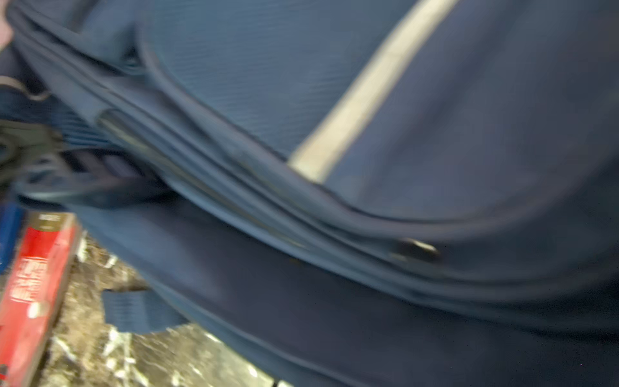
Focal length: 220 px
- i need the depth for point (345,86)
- Its depth is about 68mm.
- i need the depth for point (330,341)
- Its depth is about 65mm.
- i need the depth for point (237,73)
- Its depth is about 74mm.
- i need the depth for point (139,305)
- Its depth is about 154mm.
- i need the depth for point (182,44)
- Its depth is about 82mm.
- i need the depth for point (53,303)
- Its depth is about 191mm.
